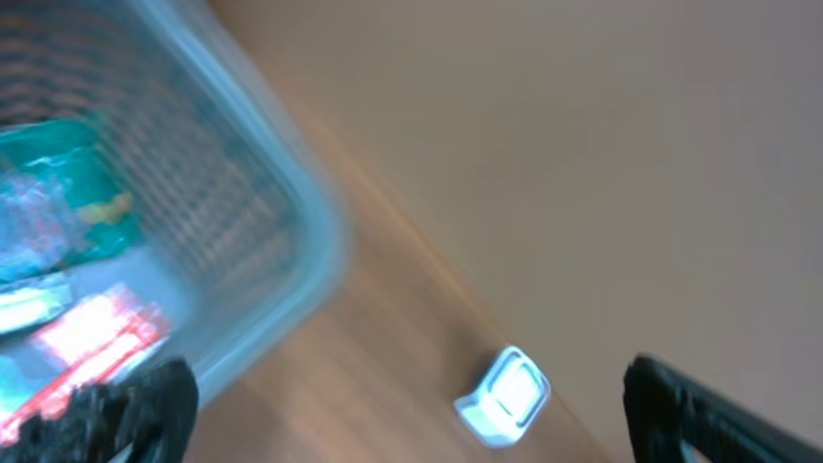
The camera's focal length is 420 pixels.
The gripper backs away from the red-and-white crinkled plastic packet at pixel (93, 345) by moving to the right.
For the green packet at pixel (70, 226) versus the red-and-white crinkled plastic packet at pixel (93, 345) in the camera frame, the vertical direction is up.
Decreasing the gripper's distance from the green packet at pixel (70, 226) requires a lateral move to the left.
